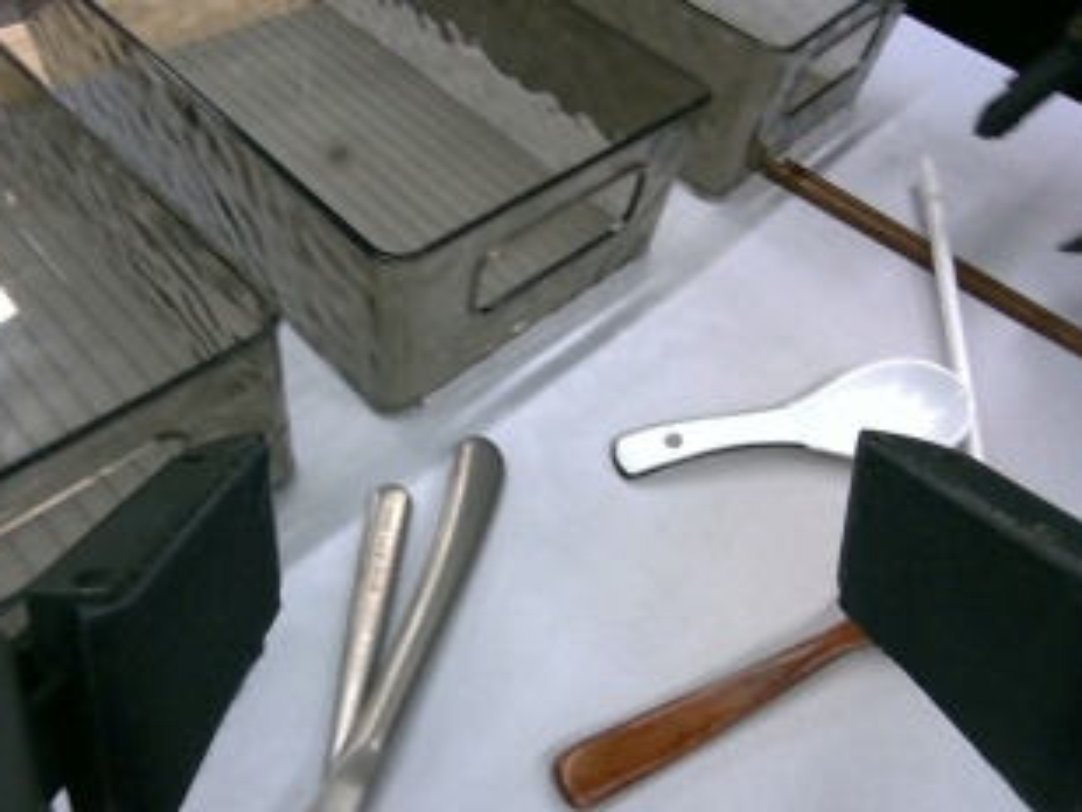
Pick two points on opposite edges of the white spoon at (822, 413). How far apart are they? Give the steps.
True size: about 13.2 cm
Endpoints: (619, 440), (966, 395)
Size in pixels = sqrt((966 - 619)^2 + (440 - 395)^2) = 350 px
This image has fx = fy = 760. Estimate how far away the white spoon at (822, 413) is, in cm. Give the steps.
Depth = focal length * true size / size in pixels = 760 * 13.2 / 350 = 28.7 cm
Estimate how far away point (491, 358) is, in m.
0.289
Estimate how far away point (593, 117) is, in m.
0.320
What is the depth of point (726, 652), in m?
0.235
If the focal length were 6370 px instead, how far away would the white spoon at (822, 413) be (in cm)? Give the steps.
Depth = focal length * true size / size in pixels = 6370 * 13.2 / 350 = 240.2 cm
